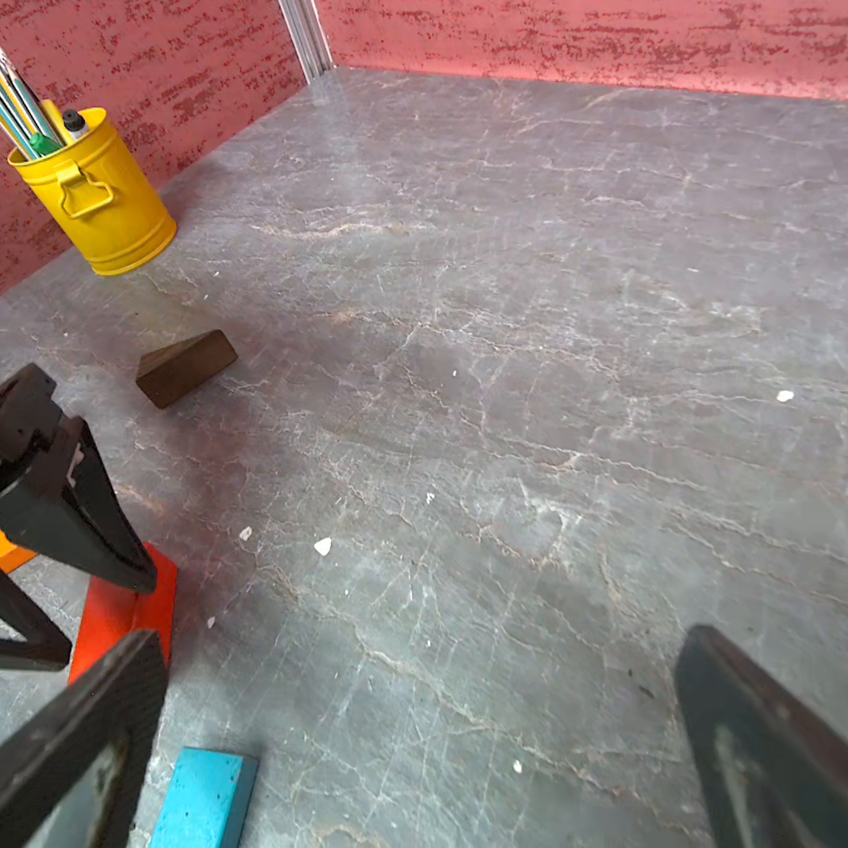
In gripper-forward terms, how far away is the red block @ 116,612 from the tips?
Around 0.107 meters forward.
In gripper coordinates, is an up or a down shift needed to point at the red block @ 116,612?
It's down in the gripper's frame.
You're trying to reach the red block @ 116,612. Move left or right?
Hmm, left.
